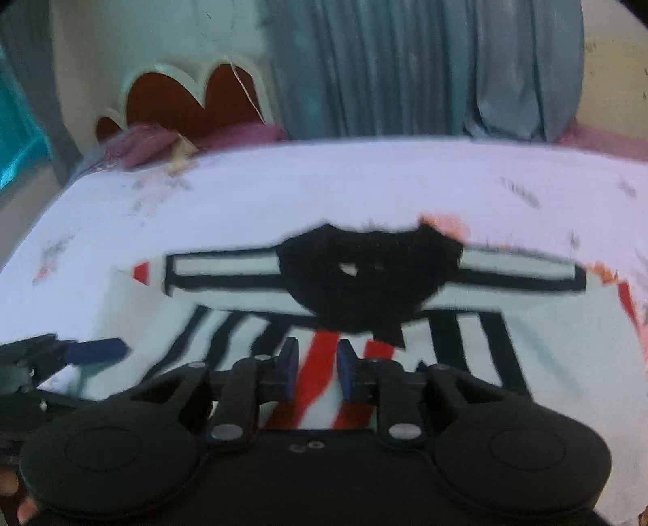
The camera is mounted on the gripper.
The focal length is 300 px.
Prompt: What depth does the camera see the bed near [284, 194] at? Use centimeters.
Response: 35.3 centimeters.

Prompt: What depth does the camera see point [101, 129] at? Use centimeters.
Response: 155.5 centimeters.

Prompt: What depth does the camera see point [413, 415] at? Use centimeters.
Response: 6.3 centimeters.

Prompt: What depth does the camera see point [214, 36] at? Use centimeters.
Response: 111.6 centimeters.

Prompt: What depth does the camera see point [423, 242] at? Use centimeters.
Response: 25.3 centimeters.

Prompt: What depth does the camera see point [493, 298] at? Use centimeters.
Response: 20.1 centimeters.

